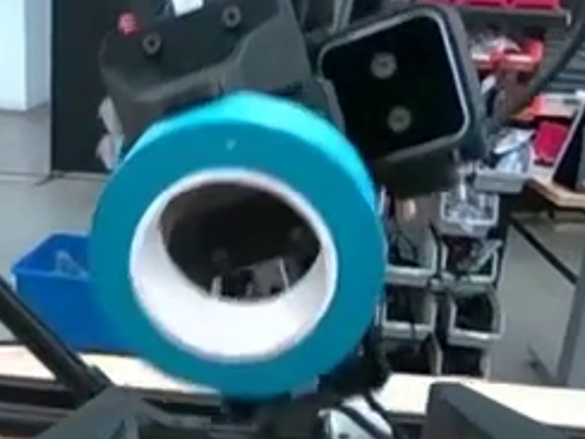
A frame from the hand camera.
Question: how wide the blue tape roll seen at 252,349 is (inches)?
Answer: 2.4

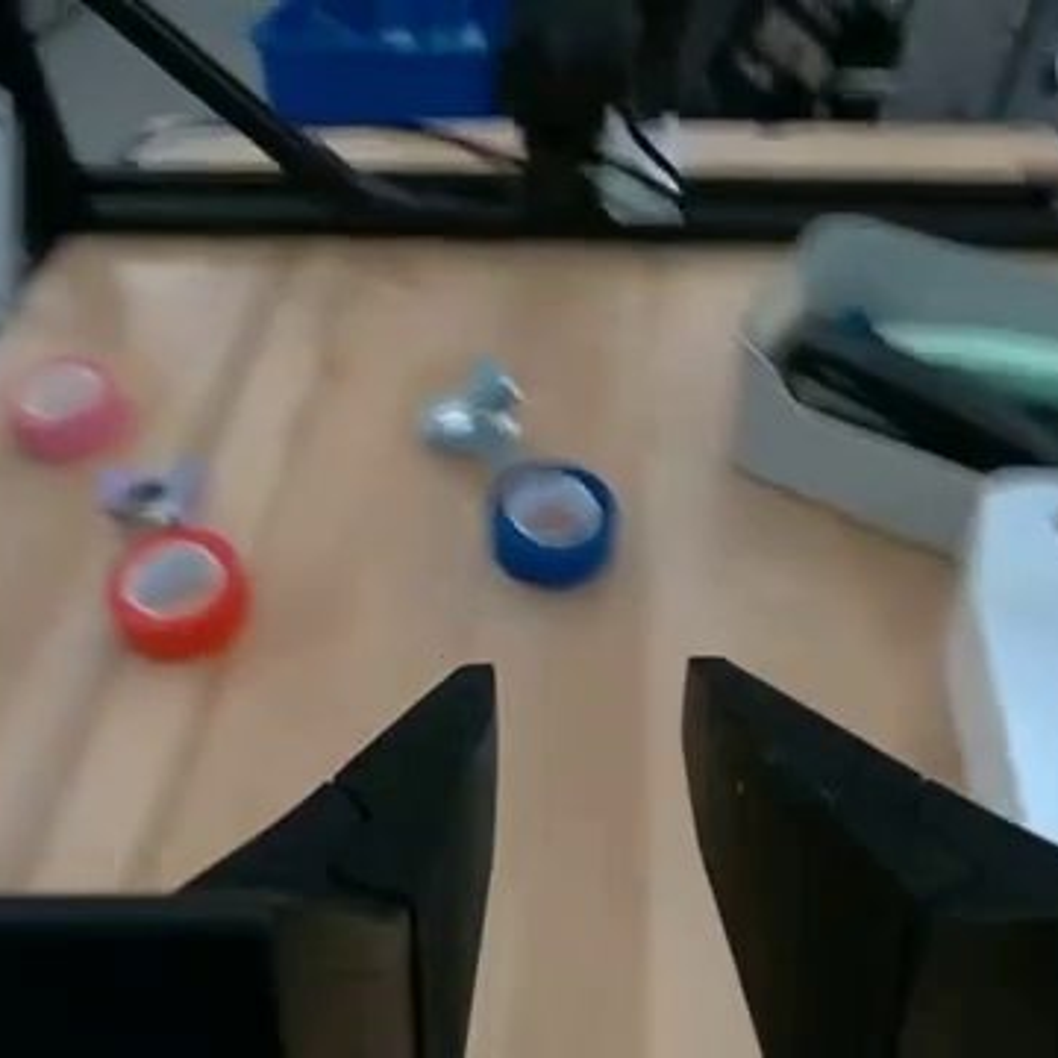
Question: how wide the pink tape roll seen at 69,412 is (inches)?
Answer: 2.3

